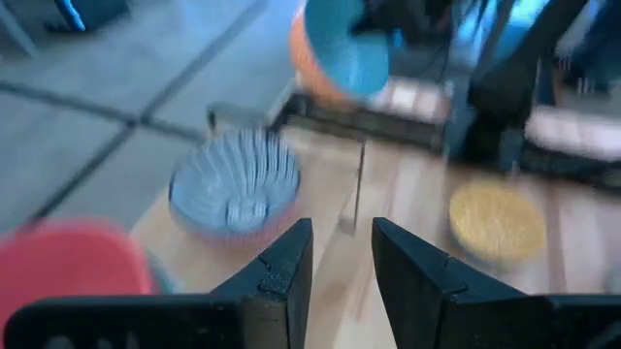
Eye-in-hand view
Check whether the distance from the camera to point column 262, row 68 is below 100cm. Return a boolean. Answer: false
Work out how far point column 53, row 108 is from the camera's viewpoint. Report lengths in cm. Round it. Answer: around 207cm
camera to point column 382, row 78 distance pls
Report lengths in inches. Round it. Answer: around 14in
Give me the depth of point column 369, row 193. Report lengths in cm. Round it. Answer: around 54cm
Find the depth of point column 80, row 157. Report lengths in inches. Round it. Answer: around 69in
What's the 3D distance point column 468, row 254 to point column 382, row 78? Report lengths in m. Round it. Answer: around 0.28m
